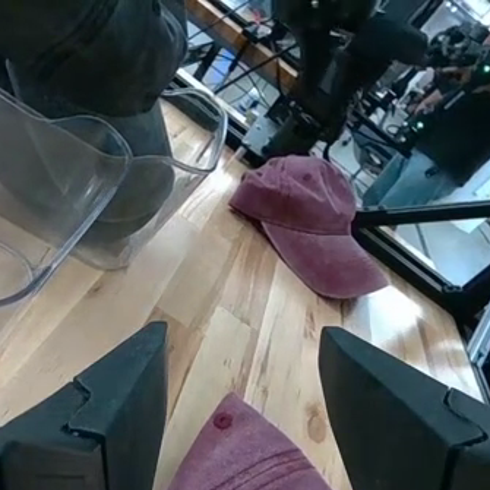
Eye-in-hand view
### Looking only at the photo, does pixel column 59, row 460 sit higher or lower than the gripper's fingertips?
Lower.

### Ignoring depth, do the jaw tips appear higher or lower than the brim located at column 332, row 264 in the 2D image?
Lower.

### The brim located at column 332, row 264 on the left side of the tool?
No.

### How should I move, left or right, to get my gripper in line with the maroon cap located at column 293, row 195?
right

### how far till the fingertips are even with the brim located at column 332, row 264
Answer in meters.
0.394

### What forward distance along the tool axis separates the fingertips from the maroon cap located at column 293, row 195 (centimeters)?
41.8

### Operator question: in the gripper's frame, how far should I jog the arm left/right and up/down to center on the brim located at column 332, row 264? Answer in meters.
0.118 right and 0.118 down

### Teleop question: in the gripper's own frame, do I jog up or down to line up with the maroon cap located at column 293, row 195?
down

